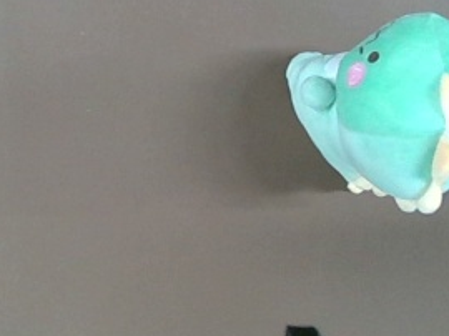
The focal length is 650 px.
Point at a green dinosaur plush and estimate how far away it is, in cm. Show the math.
Position in the image: (399, 112)
Endpoints: (374, 34), (437, 206)
Size in pixels = √((437 − 374)² + (206 − 34)²) = 183 px
Real size ≈ 12.0 cm
Distance = focal length × real size ÷ size in pixels = 650 × 12.0 ÷ 183 = 42.6 cm
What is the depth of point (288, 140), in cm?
58.8
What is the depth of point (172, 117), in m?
0.585
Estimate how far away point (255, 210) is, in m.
0.598
